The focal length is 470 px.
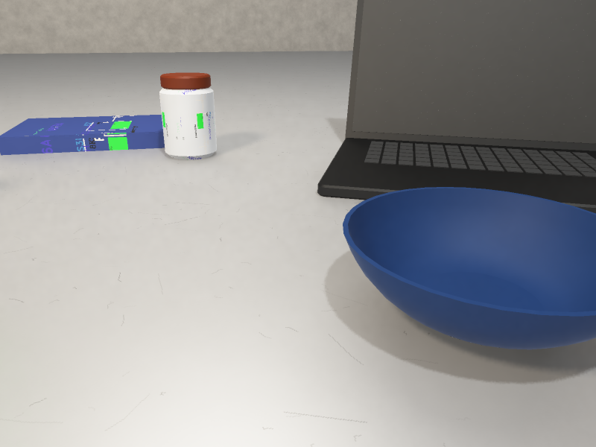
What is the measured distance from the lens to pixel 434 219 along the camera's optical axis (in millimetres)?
332

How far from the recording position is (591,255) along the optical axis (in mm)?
282

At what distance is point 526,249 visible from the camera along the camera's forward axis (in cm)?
31.1

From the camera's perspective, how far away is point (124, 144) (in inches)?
24.73

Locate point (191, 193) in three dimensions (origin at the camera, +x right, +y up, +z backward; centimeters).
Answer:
(-10.6, 3.0, -46.6)

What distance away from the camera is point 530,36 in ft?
2.003

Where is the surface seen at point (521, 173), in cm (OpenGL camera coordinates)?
(23.5, 5.2, -49.6)

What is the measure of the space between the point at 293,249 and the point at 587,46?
509 mm

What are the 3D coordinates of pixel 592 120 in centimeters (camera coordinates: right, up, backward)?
(37.2, 13.0, -59.6)

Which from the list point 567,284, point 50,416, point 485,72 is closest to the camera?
point 50,416

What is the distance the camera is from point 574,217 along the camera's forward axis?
29.9 centimetres

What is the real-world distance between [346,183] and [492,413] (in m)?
0.288

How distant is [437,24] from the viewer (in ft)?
2.078

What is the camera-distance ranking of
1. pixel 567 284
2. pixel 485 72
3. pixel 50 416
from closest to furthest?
1. pixel 50 416
2. pixel 567 284
3. pixel 485 72

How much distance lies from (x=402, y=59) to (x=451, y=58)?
2.49 inches

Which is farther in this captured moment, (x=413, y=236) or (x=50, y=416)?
(x=413, y=236)

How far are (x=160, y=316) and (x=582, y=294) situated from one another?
24.0 cm

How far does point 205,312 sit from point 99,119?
0.548 m

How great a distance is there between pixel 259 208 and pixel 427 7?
0.405 m

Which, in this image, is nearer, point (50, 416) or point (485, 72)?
point (50, 416)

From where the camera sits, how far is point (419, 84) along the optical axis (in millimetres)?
638

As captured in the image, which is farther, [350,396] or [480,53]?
[480,53]

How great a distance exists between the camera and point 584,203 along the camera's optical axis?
0.411 m
